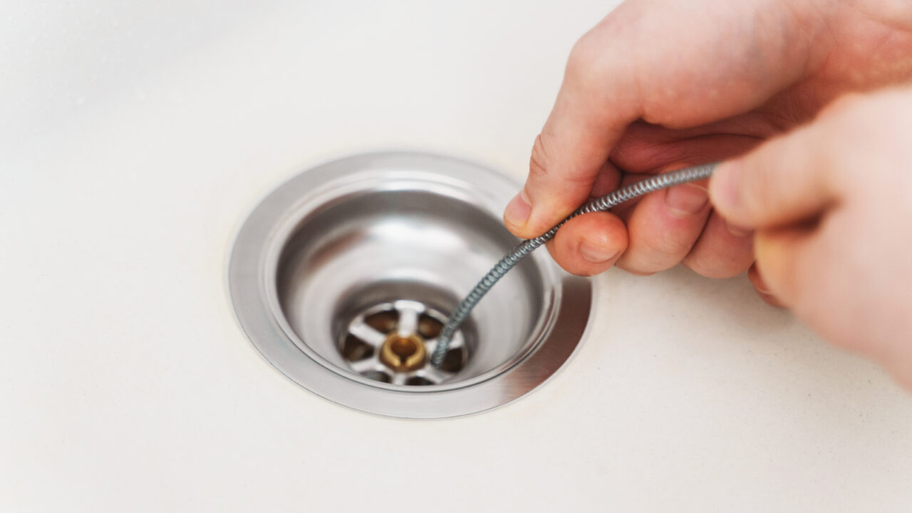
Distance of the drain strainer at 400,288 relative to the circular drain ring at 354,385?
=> 8.3 cm
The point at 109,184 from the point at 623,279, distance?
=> 15.7 cm
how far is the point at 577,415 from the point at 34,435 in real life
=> 13.8 cm
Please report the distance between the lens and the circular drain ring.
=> 27.6 cm
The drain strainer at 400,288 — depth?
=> 35.4 cm
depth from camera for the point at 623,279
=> 30.6 cm
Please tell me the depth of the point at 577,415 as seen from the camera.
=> 27.0 cm
